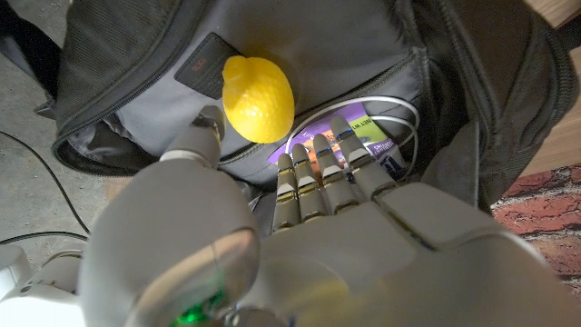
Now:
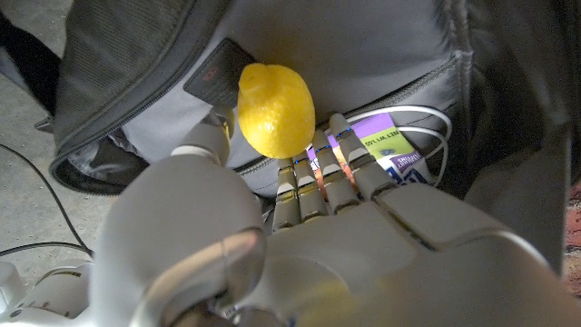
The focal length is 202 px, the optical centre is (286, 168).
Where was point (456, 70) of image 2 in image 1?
[415, 64]
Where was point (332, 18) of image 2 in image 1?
[304, 16]
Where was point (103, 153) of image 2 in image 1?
[100, 137]
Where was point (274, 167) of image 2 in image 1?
[262, 154]
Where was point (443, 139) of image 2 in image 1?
[413, 128]
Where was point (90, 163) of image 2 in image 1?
[87, 145]
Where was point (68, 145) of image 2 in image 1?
[69, 127]
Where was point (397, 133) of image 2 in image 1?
[369, 122]
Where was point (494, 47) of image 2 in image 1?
[441, 44]
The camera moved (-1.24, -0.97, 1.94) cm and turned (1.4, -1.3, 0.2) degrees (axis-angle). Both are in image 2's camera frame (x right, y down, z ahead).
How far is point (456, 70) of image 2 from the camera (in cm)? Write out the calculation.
Same point in image 1: (415, 64)
Lens distortion: small, but non-square pixels can throw off triangulation
Depth ≈ 14.6 cm
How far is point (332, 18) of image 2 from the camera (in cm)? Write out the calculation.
Same point in image 1: (304, 16)
Lens distortion: small, but non-square pixels can throw off triangulation
Depth ≈ 11.9 cm
